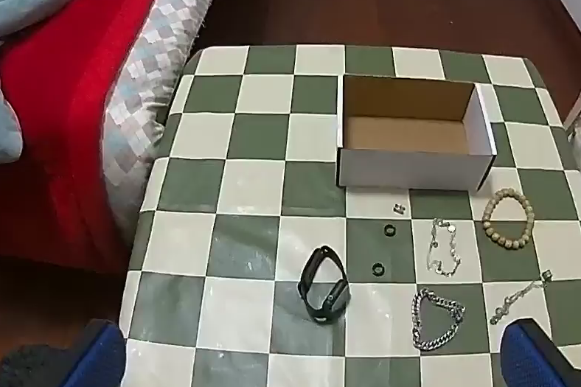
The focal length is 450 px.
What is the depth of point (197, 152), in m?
0.579
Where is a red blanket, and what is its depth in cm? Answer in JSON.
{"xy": [40, 205], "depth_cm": 63.3}
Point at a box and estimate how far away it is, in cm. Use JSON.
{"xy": [404, 132], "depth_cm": 59.2}
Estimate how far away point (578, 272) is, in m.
0.472
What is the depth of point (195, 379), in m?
0.415
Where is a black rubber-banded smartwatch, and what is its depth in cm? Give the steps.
Pixel: (338, 295)
Edge pixels: (311, 255), (335, 319)
Span in pixels = √((335 - 311)² + (319 - 255)²) = 68 px
Physical span ≈ 7.3 cm
Depth = focal length · physical span / span in pixels = 450 · 7.3 / 68 = 48.3 cm
